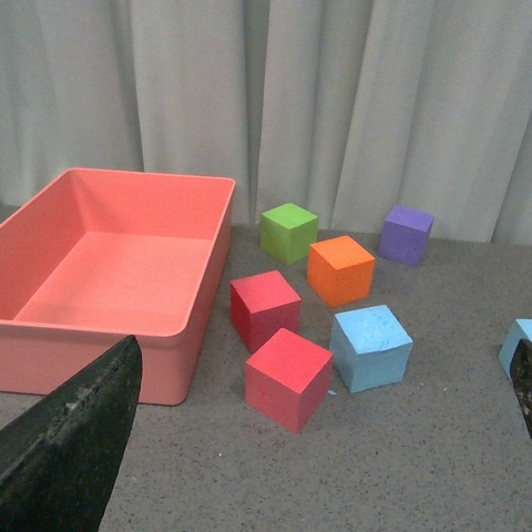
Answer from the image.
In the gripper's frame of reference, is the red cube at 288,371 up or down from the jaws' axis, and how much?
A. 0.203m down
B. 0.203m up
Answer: A. 0.203m down
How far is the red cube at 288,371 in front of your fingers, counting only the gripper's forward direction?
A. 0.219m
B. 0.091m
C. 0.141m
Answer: A. 0.219m
